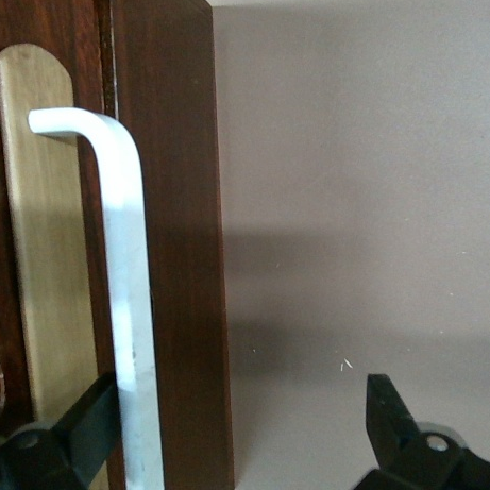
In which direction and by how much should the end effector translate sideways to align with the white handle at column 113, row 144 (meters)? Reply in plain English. The arm's lateral step to align the jaws with the white handle at column 113, row 144 is 0.039 meters left.
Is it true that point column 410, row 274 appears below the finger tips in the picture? No.
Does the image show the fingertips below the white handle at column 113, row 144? Yes.
